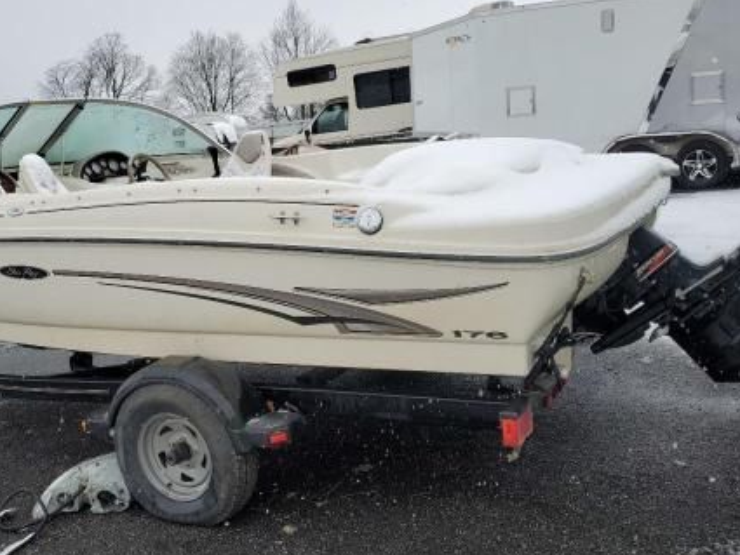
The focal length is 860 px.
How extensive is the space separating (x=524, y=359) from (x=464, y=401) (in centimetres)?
33

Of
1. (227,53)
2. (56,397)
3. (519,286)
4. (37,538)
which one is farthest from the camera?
(227,53)

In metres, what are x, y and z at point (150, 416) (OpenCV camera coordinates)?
(-0.86, 0.55, 3.32)

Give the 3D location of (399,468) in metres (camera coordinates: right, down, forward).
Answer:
(0.13, 0.86, 3.85)

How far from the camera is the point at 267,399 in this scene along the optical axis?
11.2 feet

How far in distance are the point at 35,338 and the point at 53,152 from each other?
1.35m

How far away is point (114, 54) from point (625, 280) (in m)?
60.6

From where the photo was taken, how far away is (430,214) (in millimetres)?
2842

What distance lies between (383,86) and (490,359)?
1252cm

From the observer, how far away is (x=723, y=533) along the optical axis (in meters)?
3.13

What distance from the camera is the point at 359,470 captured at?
3.85 m

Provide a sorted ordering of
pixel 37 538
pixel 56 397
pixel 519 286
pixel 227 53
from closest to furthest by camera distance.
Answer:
pixel 519 286 → pixel 37 538 → pixel 56 397 → pixel 227 53

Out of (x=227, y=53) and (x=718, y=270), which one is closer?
(x=718, y=270)

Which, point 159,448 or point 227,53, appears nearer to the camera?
point 159,448

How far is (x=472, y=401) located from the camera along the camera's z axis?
3.10m

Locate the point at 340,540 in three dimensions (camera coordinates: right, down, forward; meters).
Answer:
(-0.11, 1.00, 3.22)

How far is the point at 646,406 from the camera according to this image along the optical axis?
4.48 metres

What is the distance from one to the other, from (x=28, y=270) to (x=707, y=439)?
3.13 m

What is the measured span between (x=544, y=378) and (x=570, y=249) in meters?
0.71

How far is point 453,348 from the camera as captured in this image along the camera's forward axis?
117 inches

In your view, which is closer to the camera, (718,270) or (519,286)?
(519,286)

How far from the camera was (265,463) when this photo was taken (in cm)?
400

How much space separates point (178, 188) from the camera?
3198mm
